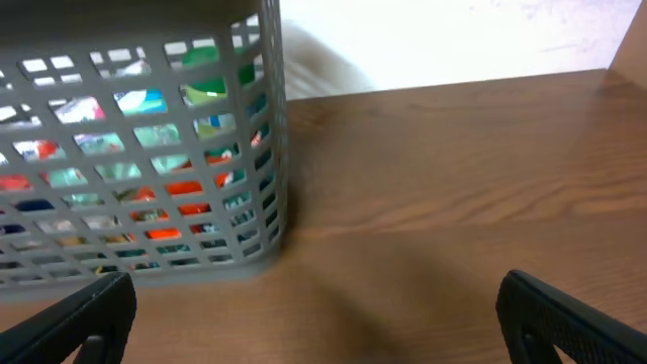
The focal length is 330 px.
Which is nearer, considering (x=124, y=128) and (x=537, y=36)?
(x=124, y=128)

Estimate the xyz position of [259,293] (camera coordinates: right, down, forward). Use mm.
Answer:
(-60, 112, 322)

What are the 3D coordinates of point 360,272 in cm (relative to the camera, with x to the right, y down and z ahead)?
(4.0, 9.2, 32.9)

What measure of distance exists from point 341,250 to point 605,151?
38.8 cm

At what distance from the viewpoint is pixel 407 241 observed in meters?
0.354

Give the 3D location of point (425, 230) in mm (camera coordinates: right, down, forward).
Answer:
(115, 55, 362)

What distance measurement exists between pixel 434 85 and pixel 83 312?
65.9cm

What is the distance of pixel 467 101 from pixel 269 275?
456 mm

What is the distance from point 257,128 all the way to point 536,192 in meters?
0.347

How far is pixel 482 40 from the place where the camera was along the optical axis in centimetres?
58.4

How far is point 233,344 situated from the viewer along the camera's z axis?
286mm

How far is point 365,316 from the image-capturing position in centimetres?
29.3

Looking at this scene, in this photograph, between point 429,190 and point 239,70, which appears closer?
point 239,70

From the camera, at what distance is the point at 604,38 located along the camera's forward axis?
0.589 meters

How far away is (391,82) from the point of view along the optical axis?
2.067ft

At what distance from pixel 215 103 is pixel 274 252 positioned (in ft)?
0.642

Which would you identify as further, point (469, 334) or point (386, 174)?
point (386, 174)

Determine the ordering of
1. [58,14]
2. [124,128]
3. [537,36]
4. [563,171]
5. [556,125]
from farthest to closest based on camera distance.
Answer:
[537,36] → [556,125] → [563,171] → [124,128] → [58,14]

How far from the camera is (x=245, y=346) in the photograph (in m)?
0.283

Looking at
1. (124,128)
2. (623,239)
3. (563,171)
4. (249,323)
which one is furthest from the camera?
(563,171)

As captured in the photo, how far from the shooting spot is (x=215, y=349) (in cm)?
28.4

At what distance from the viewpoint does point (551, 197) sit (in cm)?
38.2

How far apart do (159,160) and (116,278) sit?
0.482 ft
